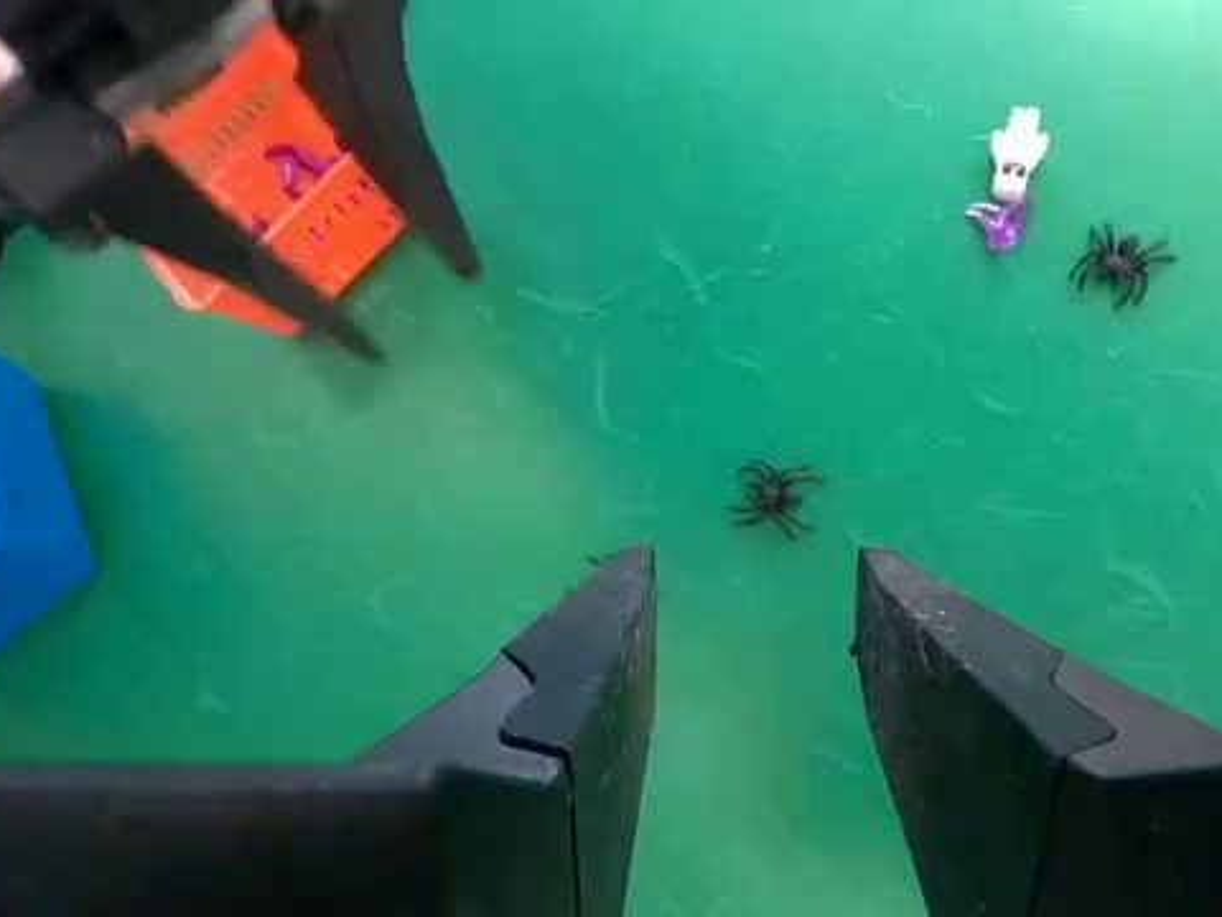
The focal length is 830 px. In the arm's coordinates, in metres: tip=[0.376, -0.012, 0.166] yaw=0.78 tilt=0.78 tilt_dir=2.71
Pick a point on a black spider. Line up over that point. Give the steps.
Black spider: pixel (775, 497)
Spot straight below the gripper: (905, 694)
Error right in the image ≈ -0.040 m
Error up in the image ≈ 0.068 m
Image right, in the arm's axes = (cos(yaw), sin(yaw)) = (cos(0.78), sin(0.78)) = (0.711, 0.703)
Image up, in the arm's axes = (-sin(yaw), cos(yaw)) = (-0.703, 0.711)
Move = error right × image right + error up × image up = -0.040 × (0.711, 0.703) + 0.068 × (-0.703, 0.711) = (-0.076, 0.020) m
Goal = tip + move = (0.376, -0.012) + (-0.076, 0.020) = (0.300, 0.008) m
Distance to move = √((-0.076)² + 0.020²) = 0.079 m
Lined up before moving (within 0.02 m)? 0.079 ≥ 0.02, so no
